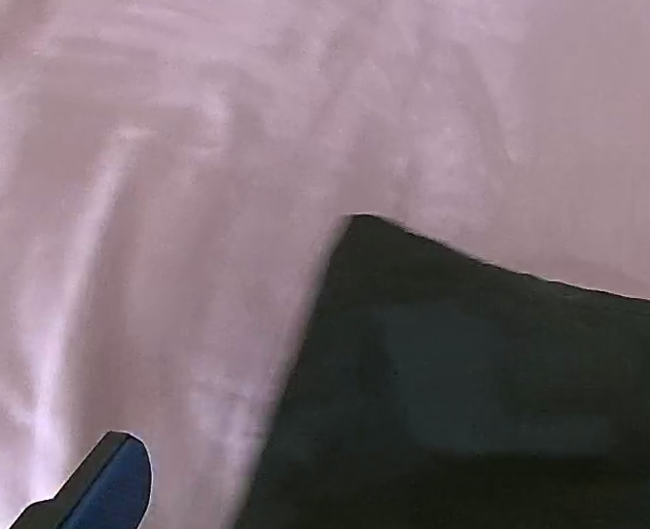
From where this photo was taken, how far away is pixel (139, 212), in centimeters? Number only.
23.8
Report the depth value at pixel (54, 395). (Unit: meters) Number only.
0.201
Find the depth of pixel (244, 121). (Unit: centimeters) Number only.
27.0
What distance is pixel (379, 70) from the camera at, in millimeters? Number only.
297
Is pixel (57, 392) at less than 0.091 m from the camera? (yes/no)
No.
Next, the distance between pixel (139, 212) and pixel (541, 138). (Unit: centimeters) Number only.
19.5
